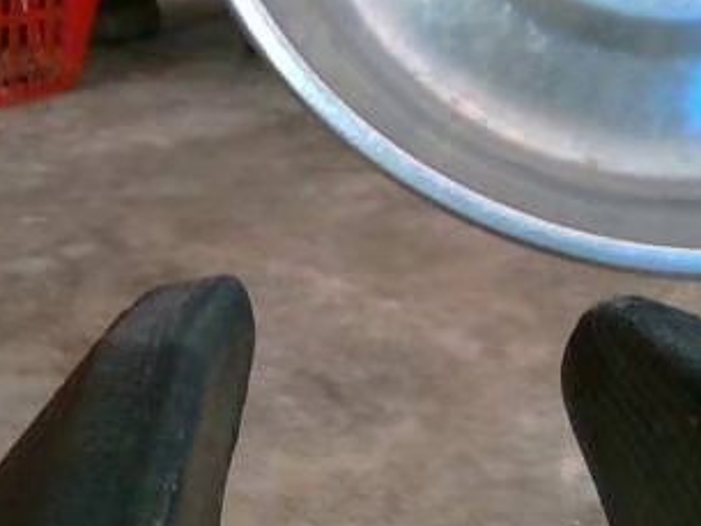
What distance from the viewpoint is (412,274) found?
266 millimetres

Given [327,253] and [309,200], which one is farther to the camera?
[309,200]

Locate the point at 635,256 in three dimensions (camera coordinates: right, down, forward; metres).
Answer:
(0.042, -0.001, 0.137)

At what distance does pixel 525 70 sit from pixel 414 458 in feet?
0.257

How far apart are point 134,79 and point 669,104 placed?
1.181 feet

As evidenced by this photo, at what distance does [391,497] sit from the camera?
17.6 centimetres

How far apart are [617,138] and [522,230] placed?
0.029 m

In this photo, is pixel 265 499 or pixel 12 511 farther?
pixel 265 499

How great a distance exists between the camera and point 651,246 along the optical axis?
137 millimetres

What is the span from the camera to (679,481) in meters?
0.075

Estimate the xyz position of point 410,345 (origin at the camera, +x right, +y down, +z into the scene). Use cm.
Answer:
(1.4, 2.0, 22.7)

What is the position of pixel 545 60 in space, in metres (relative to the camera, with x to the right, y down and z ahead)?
(0.035, -0.036, 0.164)

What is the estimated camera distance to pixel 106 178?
336mm

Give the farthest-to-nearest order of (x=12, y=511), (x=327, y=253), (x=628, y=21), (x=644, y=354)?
(x=327, y=253), (x=628, y=21), (x=644, y=354), (x=12, y=511)

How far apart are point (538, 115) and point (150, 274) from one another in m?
0.136

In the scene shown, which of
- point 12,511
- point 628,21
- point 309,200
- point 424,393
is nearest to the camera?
point 12,511

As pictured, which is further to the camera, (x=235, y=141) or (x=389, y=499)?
(x=235, y=141)

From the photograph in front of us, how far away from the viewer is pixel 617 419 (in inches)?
3.57

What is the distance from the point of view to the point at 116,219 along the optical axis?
0.301 meters

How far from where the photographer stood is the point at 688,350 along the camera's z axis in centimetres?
8.0

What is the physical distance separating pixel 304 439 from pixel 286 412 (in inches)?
0.42

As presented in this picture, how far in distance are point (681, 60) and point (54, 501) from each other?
133 millimetres

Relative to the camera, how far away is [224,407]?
0.279ft
